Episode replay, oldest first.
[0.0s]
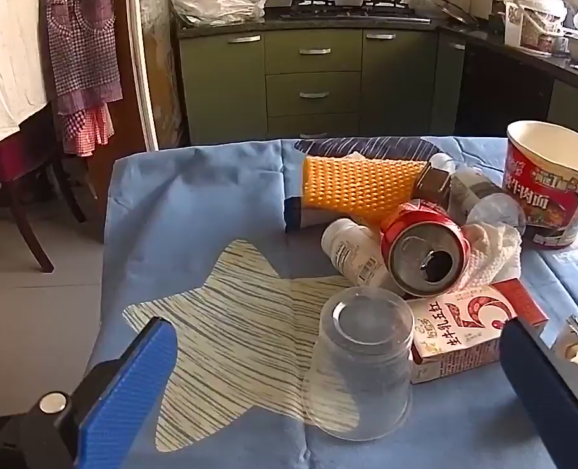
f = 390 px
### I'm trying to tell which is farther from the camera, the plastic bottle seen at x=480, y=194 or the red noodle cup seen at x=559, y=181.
the plastic bottle

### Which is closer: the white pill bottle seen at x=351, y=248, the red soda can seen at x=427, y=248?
the red soda can

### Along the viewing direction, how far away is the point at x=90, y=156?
1.374 m

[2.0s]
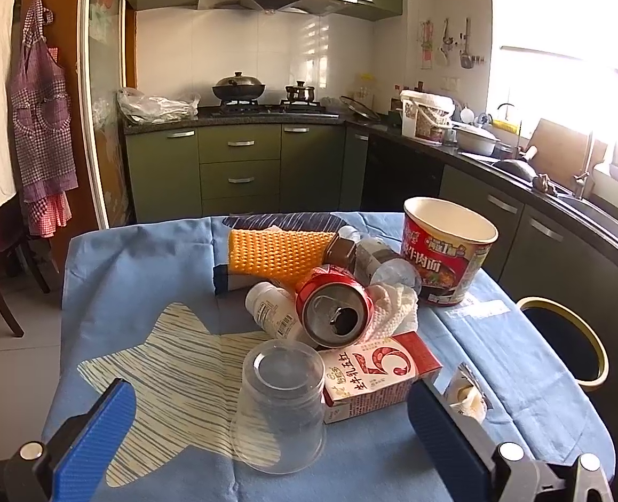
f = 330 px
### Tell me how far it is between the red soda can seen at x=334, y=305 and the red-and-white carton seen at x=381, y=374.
0.072 m

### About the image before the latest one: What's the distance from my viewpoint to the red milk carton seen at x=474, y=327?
0.253 m

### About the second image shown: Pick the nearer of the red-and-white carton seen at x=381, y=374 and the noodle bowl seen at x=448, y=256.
the red-and-white carton

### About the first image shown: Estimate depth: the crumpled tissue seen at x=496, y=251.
0.301 m

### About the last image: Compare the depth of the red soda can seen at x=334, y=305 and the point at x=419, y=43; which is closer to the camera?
the red soda can seen at x=334, y=305

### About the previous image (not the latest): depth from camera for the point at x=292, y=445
0.230 m

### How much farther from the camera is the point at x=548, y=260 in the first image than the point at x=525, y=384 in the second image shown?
0.053 m

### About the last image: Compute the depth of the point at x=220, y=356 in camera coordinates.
0.304 m

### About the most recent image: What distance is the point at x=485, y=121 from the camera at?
1.476 m

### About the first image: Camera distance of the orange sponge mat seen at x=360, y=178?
0.384 m

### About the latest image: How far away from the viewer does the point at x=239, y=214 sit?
1.968 m

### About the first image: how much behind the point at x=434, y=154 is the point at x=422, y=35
1.161 m

